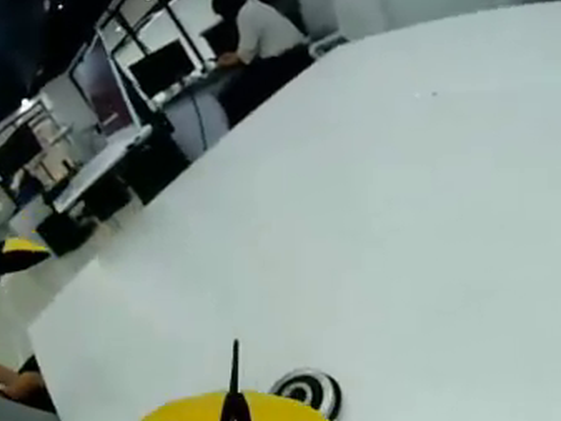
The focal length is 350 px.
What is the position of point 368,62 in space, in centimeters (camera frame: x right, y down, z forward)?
(21.2, -34.2, 75.3)

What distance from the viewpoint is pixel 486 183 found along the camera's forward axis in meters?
0.268

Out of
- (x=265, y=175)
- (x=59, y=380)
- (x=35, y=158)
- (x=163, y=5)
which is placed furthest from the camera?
(x=163, y=5)

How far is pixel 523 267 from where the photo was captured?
0.623 ft

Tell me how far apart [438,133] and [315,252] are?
20.4cm

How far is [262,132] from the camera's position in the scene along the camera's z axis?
667 mm

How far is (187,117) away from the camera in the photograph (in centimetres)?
214.2

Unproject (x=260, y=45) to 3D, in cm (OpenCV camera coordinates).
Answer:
(-9.7, -97.9, 193.3)

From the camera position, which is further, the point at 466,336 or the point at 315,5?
the point at 315,5

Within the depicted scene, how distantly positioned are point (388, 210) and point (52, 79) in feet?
18.974

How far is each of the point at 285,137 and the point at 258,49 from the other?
63.13 inches

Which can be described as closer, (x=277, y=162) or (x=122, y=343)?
(x=122, y=343)

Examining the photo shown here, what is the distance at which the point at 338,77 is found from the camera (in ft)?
2.495

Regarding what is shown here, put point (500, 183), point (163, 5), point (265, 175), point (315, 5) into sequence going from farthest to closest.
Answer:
point (163, 5)
point (315, 5)
point (265, 175)
point (500, 183)

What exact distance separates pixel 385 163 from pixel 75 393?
0.407 meters

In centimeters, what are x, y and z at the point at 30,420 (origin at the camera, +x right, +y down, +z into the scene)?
(-24.0, 21.1, 23.8)

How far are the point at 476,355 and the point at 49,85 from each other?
5.910 metres

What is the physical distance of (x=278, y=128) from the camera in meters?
0.636

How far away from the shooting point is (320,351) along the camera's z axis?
0.719 ft

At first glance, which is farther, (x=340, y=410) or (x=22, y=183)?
(x=22, y=183)

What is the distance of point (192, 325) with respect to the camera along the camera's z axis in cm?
29.9

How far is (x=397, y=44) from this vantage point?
0.783 meters

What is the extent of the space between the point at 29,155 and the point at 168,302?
3.584m
